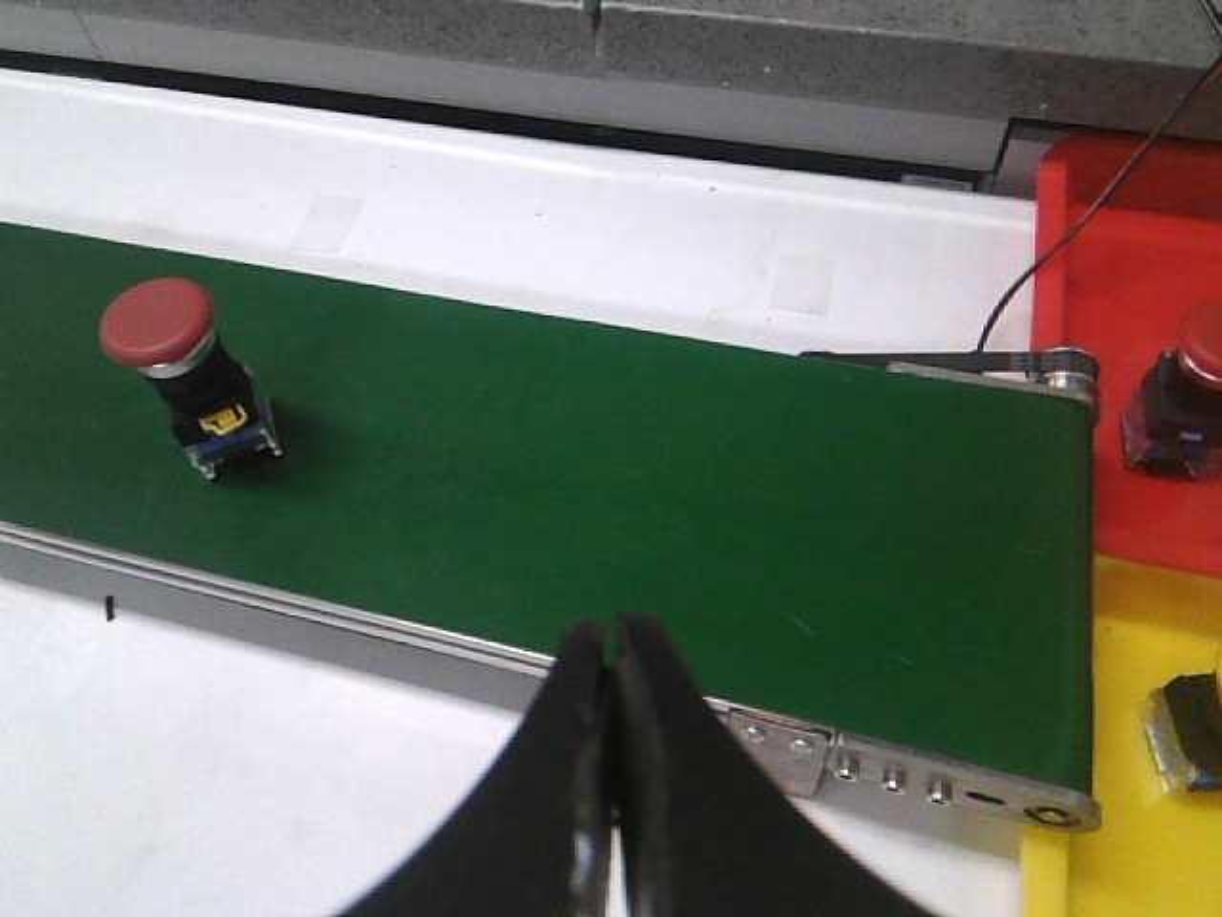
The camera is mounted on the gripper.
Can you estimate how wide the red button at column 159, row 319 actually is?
about 3.6cm

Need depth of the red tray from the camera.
about 46.9cm

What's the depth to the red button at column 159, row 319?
about 31.5cm

